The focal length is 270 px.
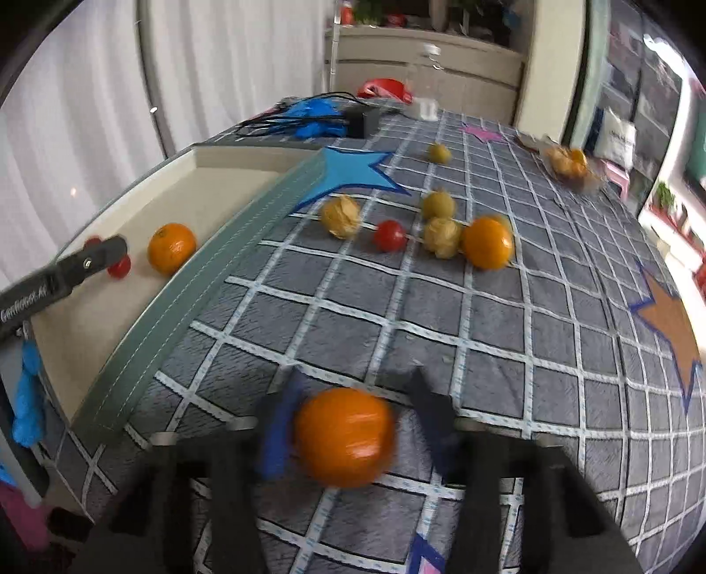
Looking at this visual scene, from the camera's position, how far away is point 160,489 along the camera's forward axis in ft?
0.14

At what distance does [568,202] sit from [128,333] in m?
0.44

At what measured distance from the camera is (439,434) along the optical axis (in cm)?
7.3

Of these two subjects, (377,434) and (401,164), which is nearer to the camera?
(377,434)

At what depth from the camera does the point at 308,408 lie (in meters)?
0.09

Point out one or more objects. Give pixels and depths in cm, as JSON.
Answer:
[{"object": "orange", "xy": [344, 434], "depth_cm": 8.4}, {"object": "tablecloth", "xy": [507, 331], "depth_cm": 14.3}]

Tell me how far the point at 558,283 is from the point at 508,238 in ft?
0.21

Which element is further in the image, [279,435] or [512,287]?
[512,287]

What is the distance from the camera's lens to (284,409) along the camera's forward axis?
0.09 metres

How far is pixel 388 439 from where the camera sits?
0.289ft

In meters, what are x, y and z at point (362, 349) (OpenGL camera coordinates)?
(0.003, -0.024, -0.138)

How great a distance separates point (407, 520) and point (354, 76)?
1750 millimetres

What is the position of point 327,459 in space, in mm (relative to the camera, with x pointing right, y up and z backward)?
(-10, -53, -80)

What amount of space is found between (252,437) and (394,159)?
30.6cm

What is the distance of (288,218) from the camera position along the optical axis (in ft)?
0.68

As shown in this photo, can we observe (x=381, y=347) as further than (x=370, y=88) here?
No

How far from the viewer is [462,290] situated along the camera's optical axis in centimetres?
16.2

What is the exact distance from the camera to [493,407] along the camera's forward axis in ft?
0.38
